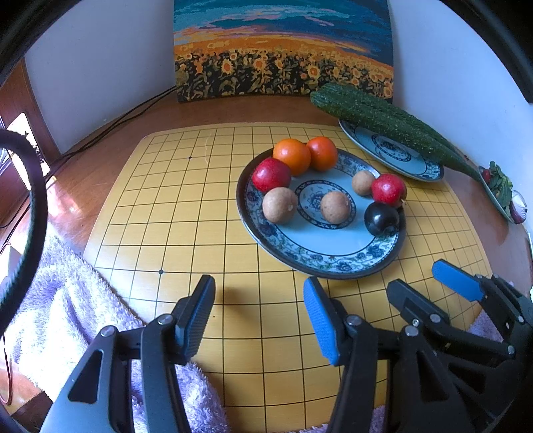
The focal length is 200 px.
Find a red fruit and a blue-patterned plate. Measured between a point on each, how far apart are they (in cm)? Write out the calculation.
Red fruit: pixel (272, 173), depth ~ 15.1 cm
Blue-patterned plate: pixel (317, 247), depth ~ 14.2 cm
Gap in the image plane ~ 6.3 cm
Depth gap = 15.1 - 14.2 = 0.9 cm
Distance = sqrt(gap in the image plane**2 + depth gap**2) = sqrt(6.3**2 + 0.9**2) = 6.4 cm
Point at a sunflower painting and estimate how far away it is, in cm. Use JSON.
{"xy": [276, 54], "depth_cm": 29.0}
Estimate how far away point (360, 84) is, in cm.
32.7
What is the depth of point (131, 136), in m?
0.27
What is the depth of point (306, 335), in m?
0.11
